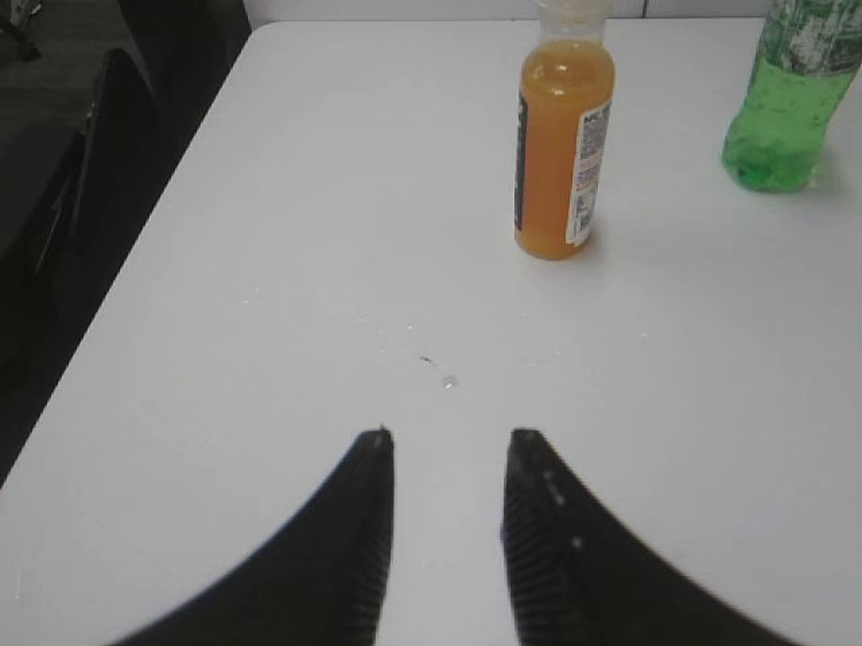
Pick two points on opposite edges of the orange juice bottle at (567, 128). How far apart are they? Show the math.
Actual size ≈ 4.8 cm
Edge pixels: (519, 126), (605, 131)
Size in the image = √((605 − 519)² + (131 − 126)²) = 86 px
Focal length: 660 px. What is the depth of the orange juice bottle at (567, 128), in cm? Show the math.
Depth = focal length × actual size ÷ size in the image = 660 × 4.8 ÷ 86 = 36.8 cm
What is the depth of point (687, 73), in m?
0.572
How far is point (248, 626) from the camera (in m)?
0.063
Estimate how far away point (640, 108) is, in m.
0.548
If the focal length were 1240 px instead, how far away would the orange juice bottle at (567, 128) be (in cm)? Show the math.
Depth = focal length × actual size ÷ size in the image = 1240 × 4.8 ÷ 86 = 69.2 cm
